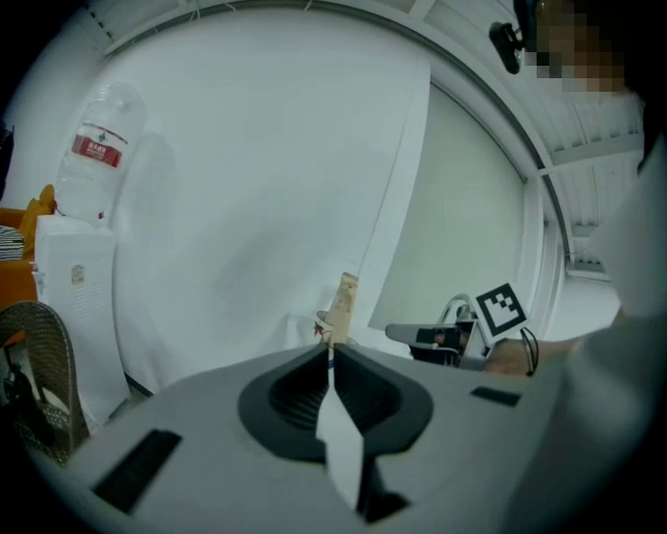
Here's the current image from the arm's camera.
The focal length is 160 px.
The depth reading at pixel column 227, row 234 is 395 mm.
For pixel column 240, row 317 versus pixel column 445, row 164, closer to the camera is pixel column 240, row 317.
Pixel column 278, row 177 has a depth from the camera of 406 mm.
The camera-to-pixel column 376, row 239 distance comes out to 473 mm.
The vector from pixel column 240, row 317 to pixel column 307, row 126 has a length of 632 mm.
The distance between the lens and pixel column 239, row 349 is 421 mm.
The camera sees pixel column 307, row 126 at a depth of 401 mm.
